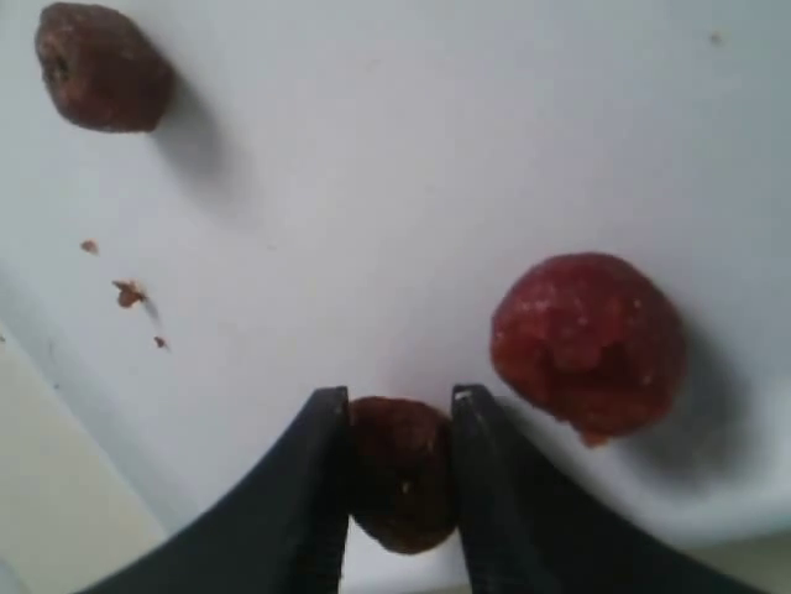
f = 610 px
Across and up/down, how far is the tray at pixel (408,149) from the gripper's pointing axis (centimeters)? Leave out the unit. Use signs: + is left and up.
[-0.1, 5.3]
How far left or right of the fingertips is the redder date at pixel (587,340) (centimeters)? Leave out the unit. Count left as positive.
-2.5
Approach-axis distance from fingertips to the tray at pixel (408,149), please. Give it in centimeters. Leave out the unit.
1.1
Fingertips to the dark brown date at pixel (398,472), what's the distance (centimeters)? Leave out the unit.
1.4
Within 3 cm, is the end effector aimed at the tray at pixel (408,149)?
no
